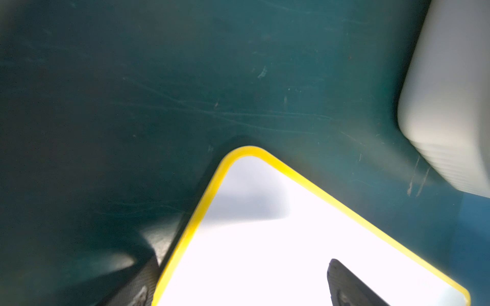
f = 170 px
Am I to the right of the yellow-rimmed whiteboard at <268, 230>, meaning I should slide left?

No

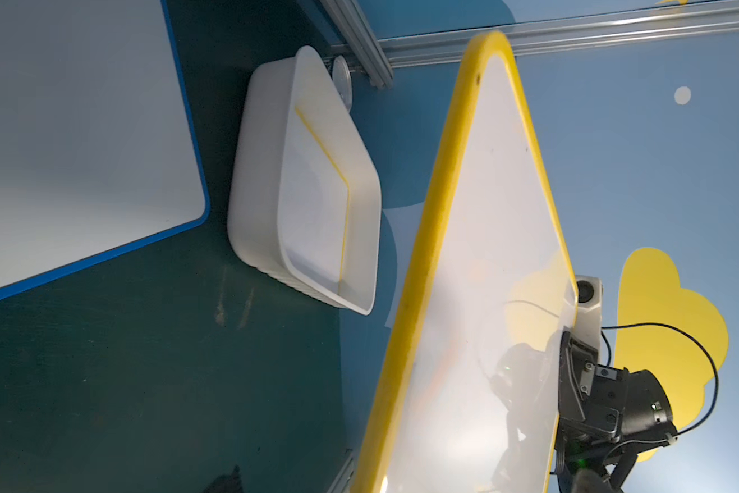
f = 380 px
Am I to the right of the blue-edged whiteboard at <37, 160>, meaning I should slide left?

Yes

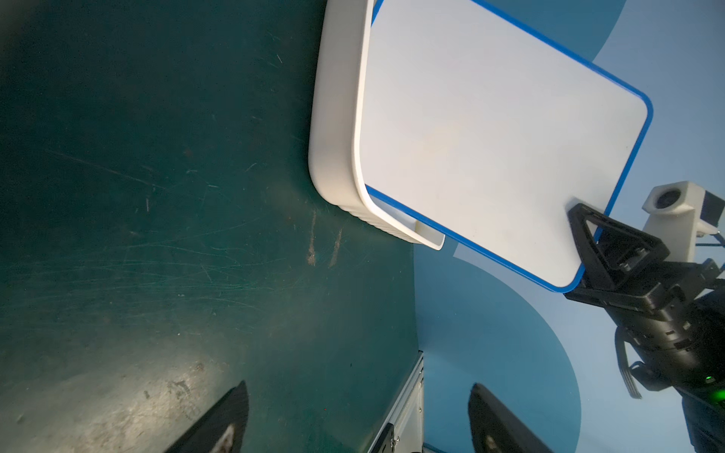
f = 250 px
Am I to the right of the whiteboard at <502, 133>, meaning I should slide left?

No

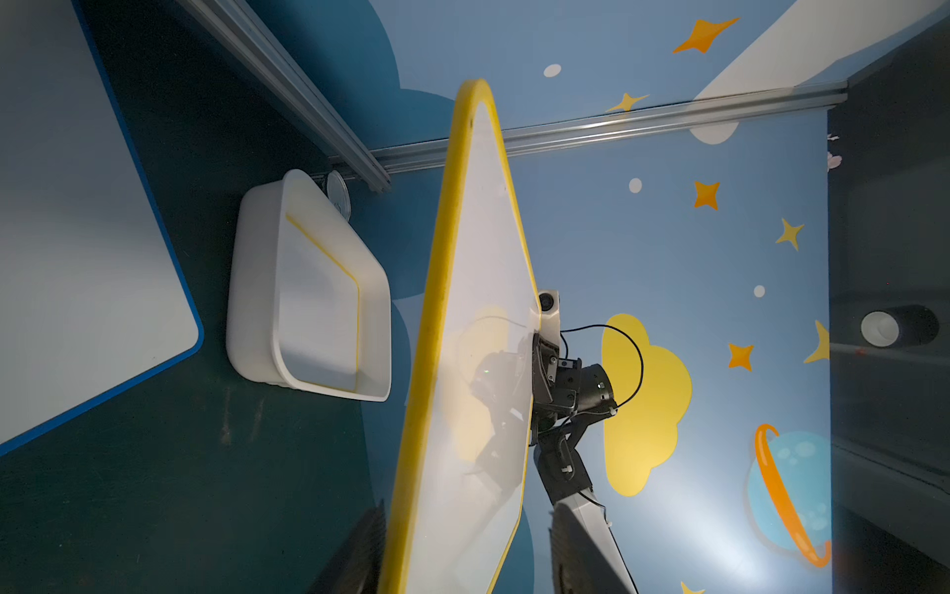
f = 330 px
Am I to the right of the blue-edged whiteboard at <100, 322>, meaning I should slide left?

Yes

